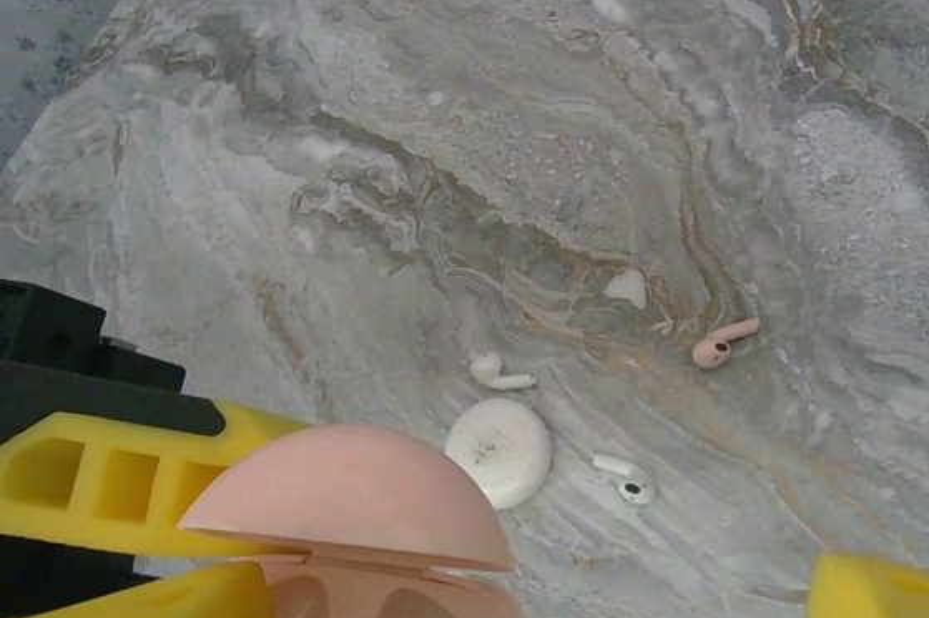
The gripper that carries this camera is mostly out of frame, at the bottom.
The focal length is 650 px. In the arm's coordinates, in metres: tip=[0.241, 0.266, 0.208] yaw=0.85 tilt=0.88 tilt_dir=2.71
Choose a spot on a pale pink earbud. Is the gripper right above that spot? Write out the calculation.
Pale pink earbud: pixel (723, 344)
Spot straight below the gripper: (541, 590)
Offset right in the image ≈ 0.024 m
Offset up in the image ≈ 0.101 m
Image right, in the arm's axes = (cos(yaw), sin(yaw)) = (cos(0.85), sin(0.85)) = (0.660, 0.751)
Image up, in the arm's axes = (-sin(yaw), cos(yaw)) = (-0.751, 0.660)
Move = offset right * image right + offset up * image up = 0.024 * (0.660, 0.751) + 0.101 * (-0.751, 0.660) = (-0.060, 0.085) m
New position = tip + move = (0.241, 0.266) + (-0.060, 0.085) = (0.181, 0.351) m
Distance to move = sqrt((-0.060)^2 + 0.085^2) = 0.104 m
Lined up (within 0.02 m)? 0.104 >= 0.02, so no
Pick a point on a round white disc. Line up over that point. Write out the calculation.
Round white disc: pixel (499, 449)
Spot straight below the gripper: (541, 590)
Offset right in the image ≈ -0.075 m
Offset up in the image ≈ 0.063 m
Image right, in the arm's axes = (cos(yaw), sin(yaw)) = (cos(0.85), sin(0.85)) = (0.660, 0.751)
Image up, in the arm's axes = (-sin(yaw), cos(yaw)) = (-0.751, 0.660)
Move = offset right * image right + offset up * image up = -0.075 * (0.660, 0.751) + 0.063 * (-0.751, 0.660) = (-0.097, -0.015) m
New position = tip + move = (0.241, 0.266) + (-0.097, -0.015) = (0.144, 0.251) m
Distance to move = sqrt((-0.097)^2 + (-0.015)^2) = 0.098 m
Lined up before moving (within 0.02 m)? 0.098 >= 0.02, so no
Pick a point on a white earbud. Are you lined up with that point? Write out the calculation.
White earbud: pixel (492, 376)
Spot straight below the gripper: (541, 590)
Offset right in the image ≈ -0.085 m
Offset up in the image ≈ 0.103 m
Image right, in the arm's axes = (cos(yaw), sin(yaw)) = (cos(0.85), sin(0.85)) = (0.660, 0.751)
Image up, in the arm's axes = (-sin(yaw), cos(yaw)) = (-0.751, 0.660)
Move = offset right * image right + offset up * image up = -0.085 * (0.660, 0.751) + 0.103 * (-0.751, 0.660) = (-0.133, 0.004) m
New position = tip + move = (0.241, 0.266) + (-0.133, 0.004) = (0.108, 0.270) m
Distance to move = sqrt((-0.133)^2 + 0.004^2) = 0.133 m
Lined up (within 0.02 m)? 0.133 >= 0.02, so no
